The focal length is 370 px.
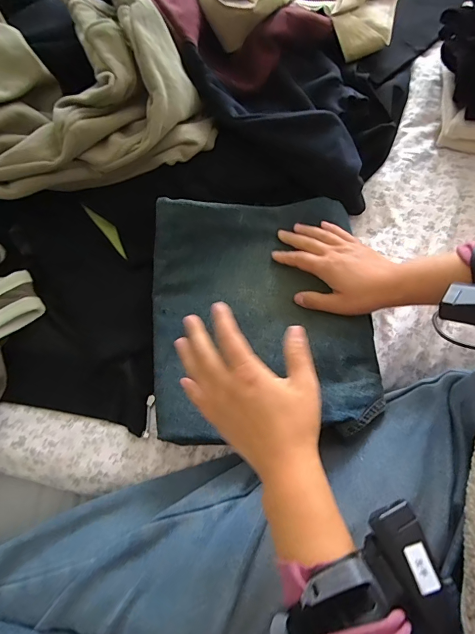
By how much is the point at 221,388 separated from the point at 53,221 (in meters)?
0.335

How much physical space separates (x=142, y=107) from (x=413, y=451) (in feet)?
1.548

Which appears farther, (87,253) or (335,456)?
(87,253)

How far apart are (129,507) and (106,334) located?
20.8 cm

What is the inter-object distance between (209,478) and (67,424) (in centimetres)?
18.0

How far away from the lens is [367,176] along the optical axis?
544 mm

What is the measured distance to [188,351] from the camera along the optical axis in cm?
34.7

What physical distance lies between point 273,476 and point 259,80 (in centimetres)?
56.0

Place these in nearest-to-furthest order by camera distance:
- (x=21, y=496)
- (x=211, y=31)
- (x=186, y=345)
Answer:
1. (x=186, y=345)
2. (x=21, y=496)
3. (x=211, y=31)

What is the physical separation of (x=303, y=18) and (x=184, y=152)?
0.872 feet

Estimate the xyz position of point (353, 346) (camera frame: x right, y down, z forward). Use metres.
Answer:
(0.126, 0.031, 0.403)

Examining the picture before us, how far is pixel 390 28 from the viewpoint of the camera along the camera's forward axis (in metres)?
0.547

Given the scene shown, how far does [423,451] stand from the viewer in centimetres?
32.8

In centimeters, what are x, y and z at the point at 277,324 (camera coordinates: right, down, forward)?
(4.8, 0.9, 44.1)

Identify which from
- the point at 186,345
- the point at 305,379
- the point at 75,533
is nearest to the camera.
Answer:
the point at 305,379

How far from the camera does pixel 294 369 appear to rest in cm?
31.4

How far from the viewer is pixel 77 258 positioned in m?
0.488

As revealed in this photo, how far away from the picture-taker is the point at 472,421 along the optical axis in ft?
1.076

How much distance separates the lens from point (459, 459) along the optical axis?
318 mm

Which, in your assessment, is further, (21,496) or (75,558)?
(21,496)

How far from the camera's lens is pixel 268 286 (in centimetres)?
46.1

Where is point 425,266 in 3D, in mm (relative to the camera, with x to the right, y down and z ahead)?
(183, -49, 361)

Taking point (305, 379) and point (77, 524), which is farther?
point (77, 524)
